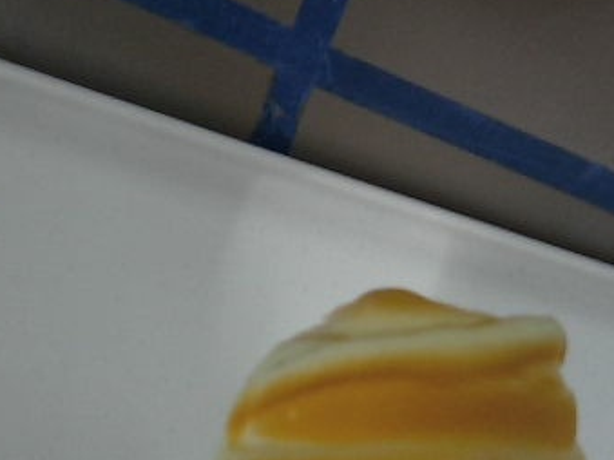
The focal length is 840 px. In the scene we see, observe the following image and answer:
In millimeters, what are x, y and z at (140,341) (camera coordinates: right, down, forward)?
(-42, 28, 210)

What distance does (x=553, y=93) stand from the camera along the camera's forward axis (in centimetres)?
21.5

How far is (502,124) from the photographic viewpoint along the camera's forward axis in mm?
214

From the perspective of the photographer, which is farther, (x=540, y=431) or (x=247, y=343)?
(x=247, y=343)

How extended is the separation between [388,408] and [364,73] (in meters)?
0.105

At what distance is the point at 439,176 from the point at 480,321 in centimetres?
8.6

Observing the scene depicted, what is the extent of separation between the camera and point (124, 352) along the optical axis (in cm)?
21.0

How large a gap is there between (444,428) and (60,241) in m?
0.116

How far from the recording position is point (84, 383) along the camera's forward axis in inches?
8.27

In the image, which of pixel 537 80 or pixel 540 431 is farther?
pixel 537 80

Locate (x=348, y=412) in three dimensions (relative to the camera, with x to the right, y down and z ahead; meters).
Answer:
(0.006, 0.027, 0.125)

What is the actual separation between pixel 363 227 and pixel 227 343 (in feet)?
0.148

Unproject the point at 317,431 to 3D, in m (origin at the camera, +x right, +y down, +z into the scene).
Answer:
(0.002, 0.030, 0.125)

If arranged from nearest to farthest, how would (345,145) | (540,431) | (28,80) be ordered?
(540,431), (28,80), (345,145)

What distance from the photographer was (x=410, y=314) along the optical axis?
13.6 centimetres

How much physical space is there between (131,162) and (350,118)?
5.4 centimetres

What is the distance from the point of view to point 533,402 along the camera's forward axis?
12.9 centimetres

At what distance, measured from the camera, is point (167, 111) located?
0.669 ft

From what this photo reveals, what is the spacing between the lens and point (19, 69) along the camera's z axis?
0.190 m

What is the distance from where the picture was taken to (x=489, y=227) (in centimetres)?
20.8

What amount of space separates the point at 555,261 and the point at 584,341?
2.7cm

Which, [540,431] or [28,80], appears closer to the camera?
[540,431]

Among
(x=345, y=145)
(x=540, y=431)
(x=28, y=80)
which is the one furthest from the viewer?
(x=345, y=145)
